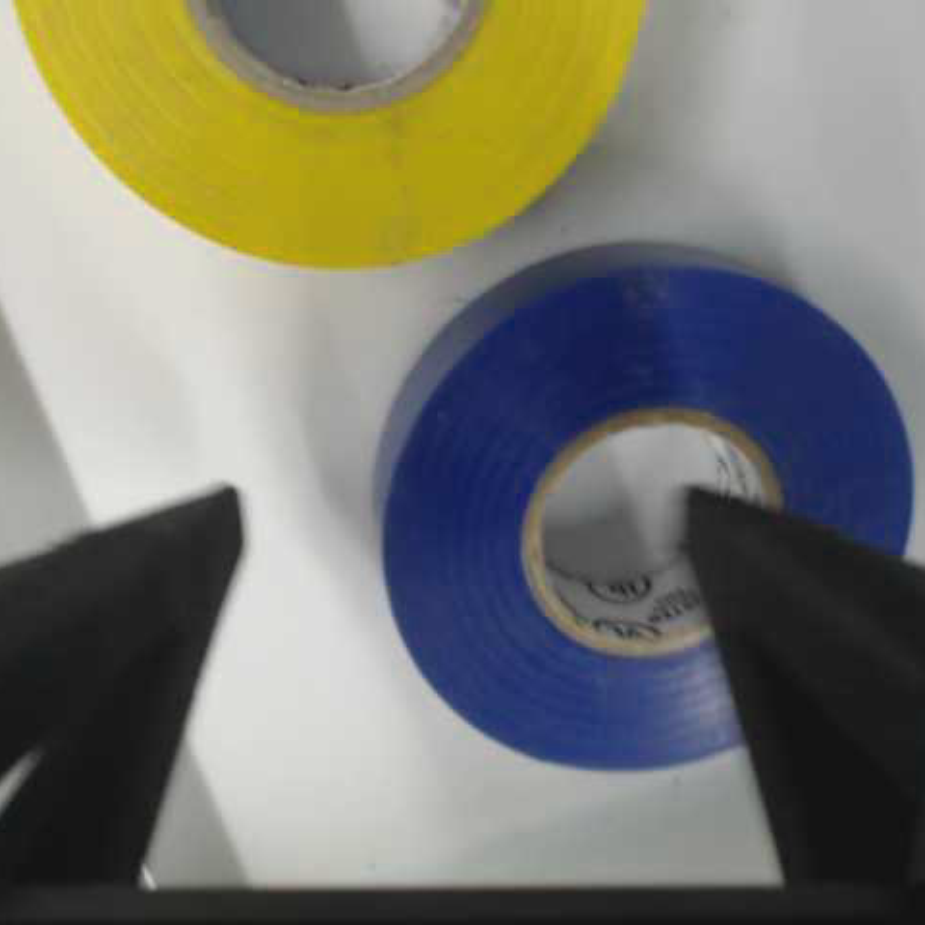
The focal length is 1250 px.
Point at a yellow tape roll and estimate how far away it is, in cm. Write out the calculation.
Location: (332, 184)
Endpoints: (79, 134), (592, 134)
Apparent size = 592 - 79 = 513 px
Physical size: about 6.5 cm
Depth = focal length * physical size / apparent size = 1250 * 6.5 / 513 = 15.8 cm
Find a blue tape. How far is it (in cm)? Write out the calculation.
Location: (484, 581)
Endpoints: (449, 702), (795, 295)
Apparent size = sqrt((795 - 449)^2 + (702 - 295)^2) = 534 px
Physical size: about 7.6 cm
Depth = focal length * physical size / apparent size = 1250 * 7.6 / 534 = 17.8 cm
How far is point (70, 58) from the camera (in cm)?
15.3
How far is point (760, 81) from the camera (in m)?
0.180
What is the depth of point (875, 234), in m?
0.189
